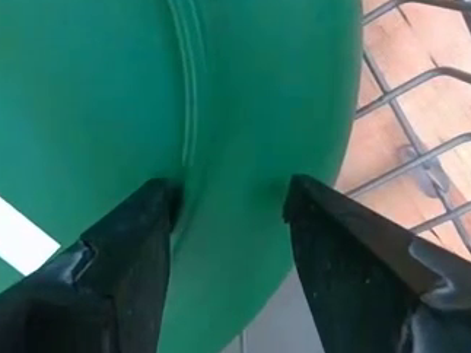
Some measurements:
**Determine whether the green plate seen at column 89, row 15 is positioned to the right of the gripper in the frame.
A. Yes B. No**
B. No

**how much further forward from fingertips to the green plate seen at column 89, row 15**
18 millimetres

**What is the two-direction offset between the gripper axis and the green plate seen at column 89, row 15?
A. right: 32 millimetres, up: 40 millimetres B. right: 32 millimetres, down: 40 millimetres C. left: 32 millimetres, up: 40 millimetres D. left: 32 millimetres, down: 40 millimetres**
C. left: 32 millimetres, up: 40 millimetres

